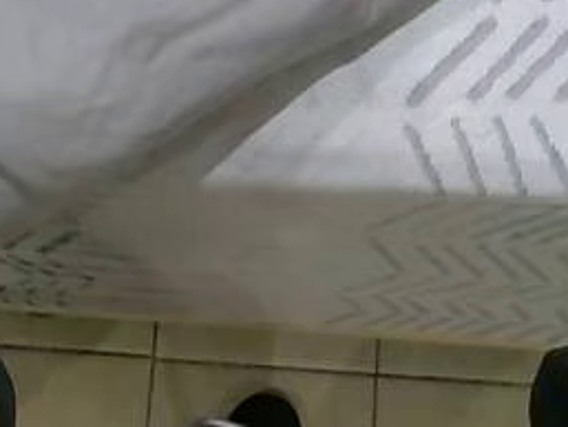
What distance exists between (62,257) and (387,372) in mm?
393

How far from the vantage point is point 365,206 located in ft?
1.132

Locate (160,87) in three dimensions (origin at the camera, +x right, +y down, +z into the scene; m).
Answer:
(-0.038, -0.038, 0.278)

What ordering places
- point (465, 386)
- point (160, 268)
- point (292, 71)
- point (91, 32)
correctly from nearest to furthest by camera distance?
point (91, 32) < point (292, 71) < point (160, 268) < point (465, 386)

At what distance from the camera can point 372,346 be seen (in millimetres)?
724

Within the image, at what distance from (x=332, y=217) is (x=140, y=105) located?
106 millimetres

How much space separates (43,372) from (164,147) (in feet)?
1.524

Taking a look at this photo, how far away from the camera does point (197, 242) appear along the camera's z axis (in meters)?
0.378

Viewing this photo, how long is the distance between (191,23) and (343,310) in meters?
0.233

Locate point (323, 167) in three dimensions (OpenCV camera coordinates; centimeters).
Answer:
(1.4, -1.6, 32.5)

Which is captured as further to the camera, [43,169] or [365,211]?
[365,211]

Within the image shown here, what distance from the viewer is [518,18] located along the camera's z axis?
316mm

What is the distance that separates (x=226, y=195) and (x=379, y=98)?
0.066 metres

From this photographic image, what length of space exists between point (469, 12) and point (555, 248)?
0.369 ft

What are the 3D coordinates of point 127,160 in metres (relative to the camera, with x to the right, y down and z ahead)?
(-0.051, -0.017, 0.292)

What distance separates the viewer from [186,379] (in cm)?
71.5

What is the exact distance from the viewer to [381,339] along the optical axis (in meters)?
0.726

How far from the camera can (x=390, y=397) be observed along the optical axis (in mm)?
719

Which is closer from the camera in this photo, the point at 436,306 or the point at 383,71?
the point at 383,71

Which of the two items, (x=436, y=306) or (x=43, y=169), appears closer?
(x=43, y=169)

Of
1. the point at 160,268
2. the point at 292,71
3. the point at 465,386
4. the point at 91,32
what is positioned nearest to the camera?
the point at 91,32

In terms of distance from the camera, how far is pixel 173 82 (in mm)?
279

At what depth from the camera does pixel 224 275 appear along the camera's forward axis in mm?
419
